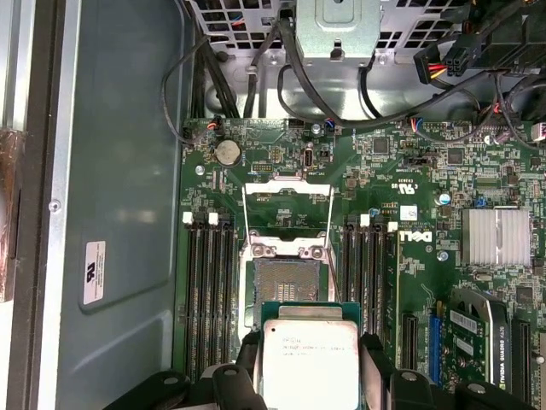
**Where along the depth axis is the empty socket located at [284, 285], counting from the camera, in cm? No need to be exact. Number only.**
27

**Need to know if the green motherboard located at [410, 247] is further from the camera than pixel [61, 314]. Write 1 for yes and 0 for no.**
1

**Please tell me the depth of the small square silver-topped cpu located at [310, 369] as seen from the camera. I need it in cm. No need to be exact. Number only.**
14

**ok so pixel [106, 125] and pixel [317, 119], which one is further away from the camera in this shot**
pixel [317, 119]

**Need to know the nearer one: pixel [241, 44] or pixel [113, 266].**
pixel [113, 266]

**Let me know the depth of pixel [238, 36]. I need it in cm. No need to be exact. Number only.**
27

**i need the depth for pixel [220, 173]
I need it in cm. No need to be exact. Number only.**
28

